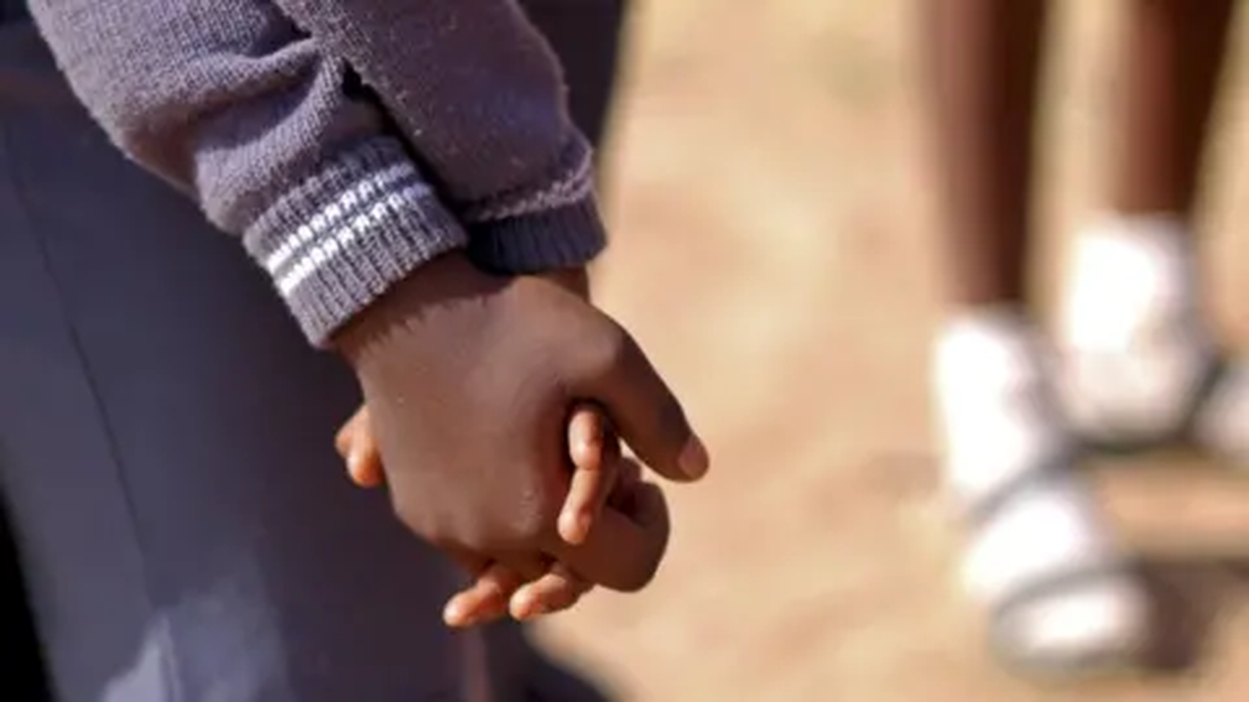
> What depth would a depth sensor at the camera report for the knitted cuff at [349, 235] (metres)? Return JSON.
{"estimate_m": 1.21}
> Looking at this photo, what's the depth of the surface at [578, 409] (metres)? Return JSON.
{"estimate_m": 1.22}
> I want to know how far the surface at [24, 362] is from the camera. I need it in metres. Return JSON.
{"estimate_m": 1.31}
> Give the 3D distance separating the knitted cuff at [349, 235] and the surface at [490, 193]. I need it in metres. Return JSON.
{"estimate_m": 0.06}
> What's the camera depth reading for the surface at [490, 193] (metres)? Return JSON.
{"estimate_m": 1.24}
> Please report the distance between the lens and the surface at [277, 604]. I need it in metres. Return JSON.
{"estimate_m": 1.31}
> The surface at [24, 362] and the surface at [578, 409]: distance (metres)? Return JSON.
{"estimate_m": 0.22}
